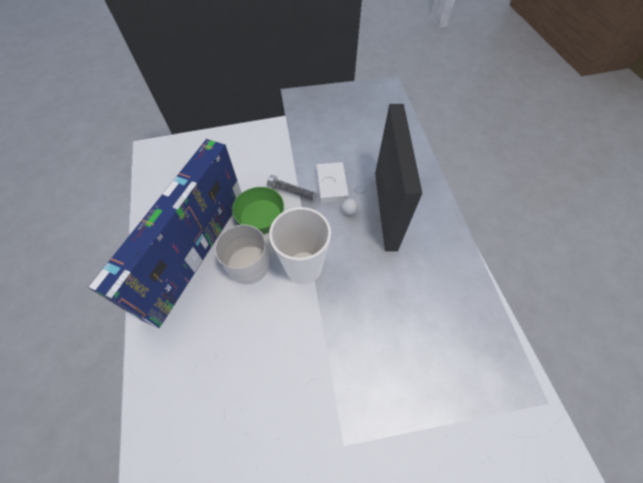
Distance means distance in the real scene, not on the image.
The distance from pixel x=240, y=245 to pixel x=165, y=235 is 131 millimetres.
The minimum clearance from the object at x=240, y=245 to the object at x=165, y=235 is 38 millimetres.
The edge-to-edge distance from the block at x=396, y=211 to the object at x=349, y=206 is 39 millimetres.
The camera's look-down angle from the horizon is 60°.
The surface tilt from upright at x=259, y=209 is 90°.
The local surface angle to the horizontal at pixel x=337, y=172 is 1°.
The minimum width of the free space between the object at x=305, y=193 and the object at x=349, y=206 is 50 millimetres.
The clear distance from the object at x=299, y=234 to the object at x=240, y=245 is 16 millimetres.
